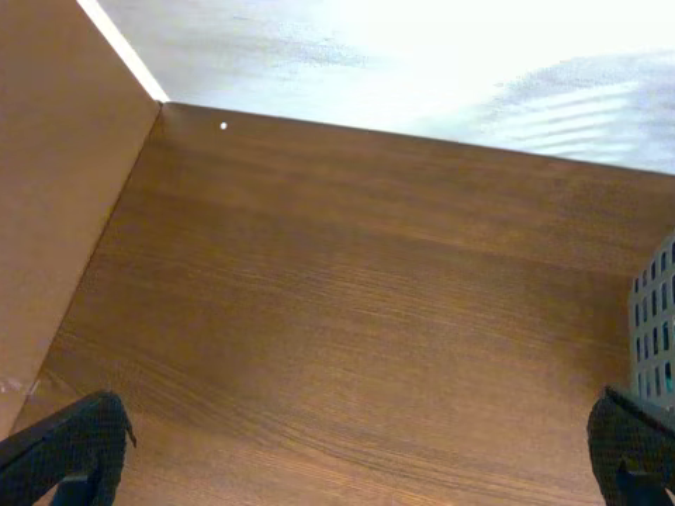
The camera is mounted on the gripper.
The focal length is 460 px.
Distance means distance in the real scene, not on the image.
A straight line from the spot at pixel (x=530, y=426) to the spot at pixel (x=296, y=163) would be 437 mm long.
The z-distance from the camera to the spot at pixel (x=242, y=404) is 528 mm.
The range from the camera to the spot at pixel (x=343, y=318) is 544 mm.
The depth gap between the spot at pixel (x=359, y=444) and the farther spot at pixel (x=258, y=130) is 181 mm.
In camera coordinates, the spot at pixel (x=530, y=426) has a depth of 465 mm.
